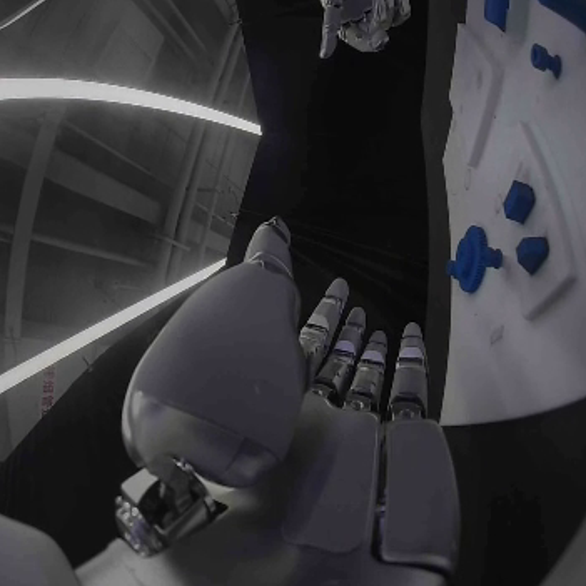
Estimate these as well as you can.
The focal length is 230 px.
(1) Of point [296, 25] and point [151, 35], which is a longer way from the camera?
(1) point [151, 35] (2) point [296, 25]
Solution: (1)
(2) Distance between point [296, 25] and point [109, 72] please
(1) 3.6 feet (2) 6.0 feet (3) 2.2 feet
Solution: (2)
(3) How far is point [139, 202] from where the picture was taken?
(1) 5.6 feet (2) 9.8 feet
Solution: (1)
